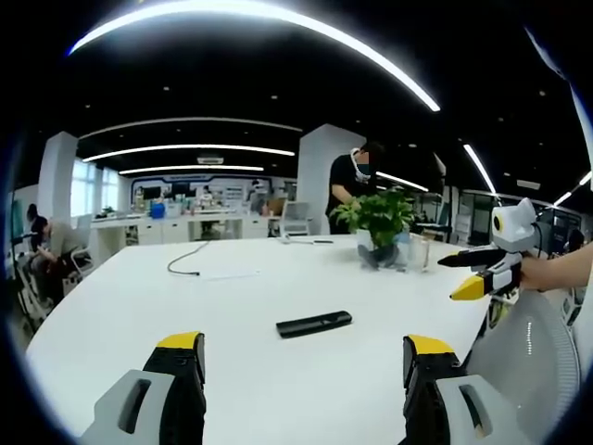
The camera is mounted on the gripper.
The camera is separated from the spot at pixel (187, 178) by 487.3 cm.
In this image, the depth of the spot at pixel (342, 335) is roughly 32.7 cm.
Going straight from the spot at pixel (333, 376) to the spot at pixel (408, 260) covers 62.6 cm.
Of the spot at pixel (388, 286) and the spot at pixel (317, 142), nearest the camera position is the spot at pixel (388, 286).
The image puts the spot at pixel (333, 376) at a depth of 22.6 cm.
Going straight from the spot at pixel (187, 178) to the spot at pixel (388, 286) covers 614.6 cm.
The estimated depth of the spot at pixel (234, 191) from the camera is 550.6 cm.
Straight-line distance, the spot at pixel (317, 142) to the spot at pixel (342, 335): 372.7 cm.
